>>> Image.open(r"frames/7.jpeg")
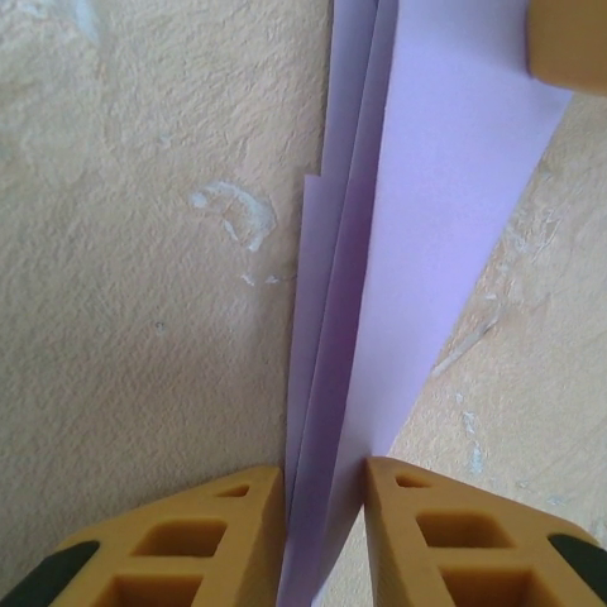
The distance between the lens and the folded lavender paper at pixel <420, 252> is 4 inches.
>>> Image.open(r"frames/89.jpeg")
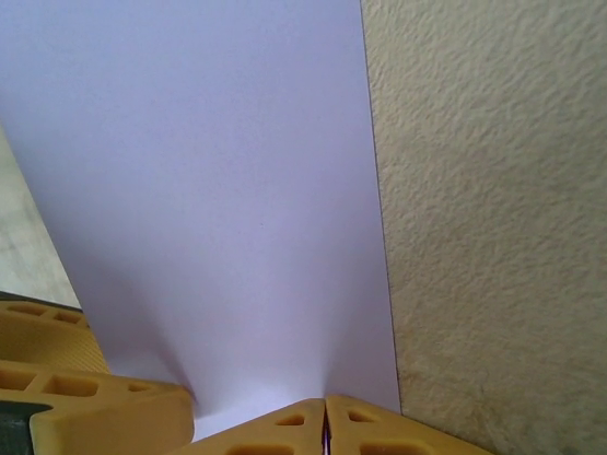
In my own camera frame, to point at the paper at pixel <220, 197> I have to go up.
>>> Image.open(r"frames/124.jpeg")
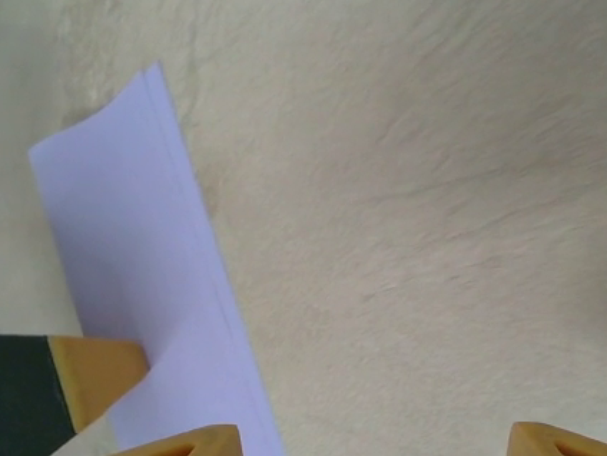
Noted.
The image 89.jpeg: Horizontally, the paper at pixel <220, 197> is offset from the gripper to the left.
